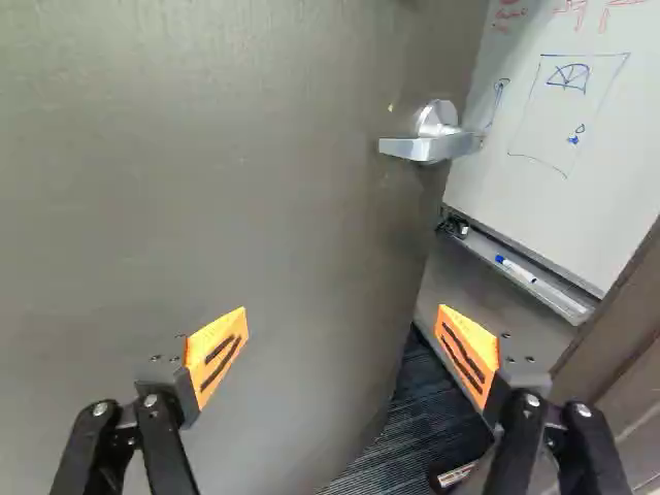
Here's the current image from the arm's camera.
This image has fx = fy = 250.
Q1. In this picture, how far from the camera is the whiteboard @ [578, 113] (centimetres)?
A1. 51.0 centimetres from the camera.

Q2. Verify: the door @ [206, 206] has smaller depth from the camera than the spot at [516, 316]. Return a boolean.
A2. true

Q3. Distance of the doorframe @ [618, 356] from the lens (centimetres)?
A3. Roughly 25.6 centimetres from the viewpoint.

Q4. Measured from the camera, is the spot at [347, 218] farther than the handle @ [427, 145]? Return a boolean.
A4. true

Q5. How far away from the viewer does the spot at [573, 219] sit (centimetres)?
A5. The camera is 55.2 centimetres from the spot at [573, 219].

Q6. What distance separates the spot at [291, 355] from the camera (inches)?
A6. Looks like 15.0 inches.

